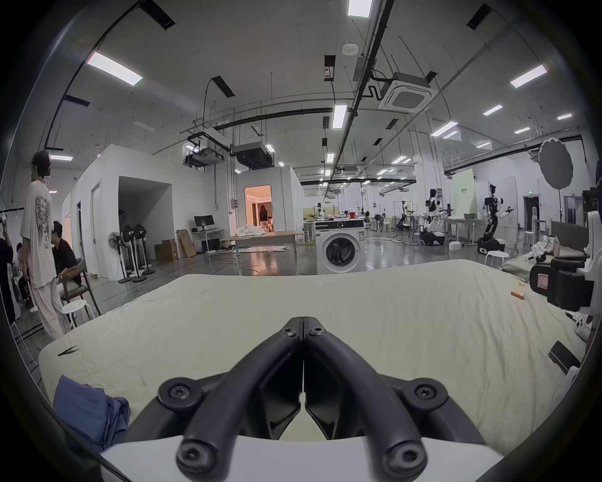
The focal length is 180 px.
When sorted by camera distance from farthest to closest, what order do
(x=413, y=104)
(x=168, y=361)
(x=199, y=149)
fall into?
1. (x=199, y=149)
2. (x=413, y=104)
3. (x=168, y=361)

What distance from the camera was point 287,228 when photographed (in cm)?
707.2

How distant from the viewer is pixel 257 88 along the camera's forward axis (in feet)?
13.881

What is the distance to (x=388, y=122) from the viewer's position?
6.379 m

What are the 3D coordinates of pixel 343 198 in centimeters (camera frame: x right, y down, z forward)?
(193.6, -193.2, 774.3)

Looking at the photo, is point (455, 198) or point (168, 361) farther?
point (455, 198)

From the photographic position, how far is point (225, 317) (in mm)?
558

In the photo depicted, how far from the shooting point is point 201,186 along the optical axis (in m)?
5.881

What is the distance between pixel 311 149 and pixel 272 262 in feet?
23.106

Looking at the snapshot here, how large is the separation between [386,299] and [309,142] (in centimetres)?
936.5

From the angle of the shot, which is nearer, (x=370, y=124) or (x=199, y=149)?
(x=199, y=149)

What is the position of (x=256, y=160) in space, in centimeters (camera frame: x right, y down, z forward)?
(-162.3, -293.0, 590.7)

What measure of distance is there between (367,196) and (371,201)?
0.997 feet

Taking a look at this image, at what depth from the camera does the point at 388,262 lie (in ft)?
10.378

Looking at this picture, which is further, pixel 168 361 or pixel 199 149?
pixel 199 149

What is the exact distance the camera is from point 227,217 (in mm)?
6416

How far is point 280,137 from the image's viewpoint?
824.1cm

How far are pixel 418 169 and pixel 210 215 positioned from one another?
830.8 cm

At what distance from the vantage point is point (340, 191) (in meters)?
7.686

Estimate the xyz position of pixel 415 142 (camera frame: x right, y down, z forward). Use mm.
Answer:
(4722, -4080, 5618)

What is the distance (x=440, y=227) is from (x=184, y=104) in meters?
9.373

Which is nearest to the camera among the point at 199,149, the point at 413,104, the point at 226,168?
the point at 413,104

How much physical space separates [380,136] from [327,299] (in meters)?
9.978
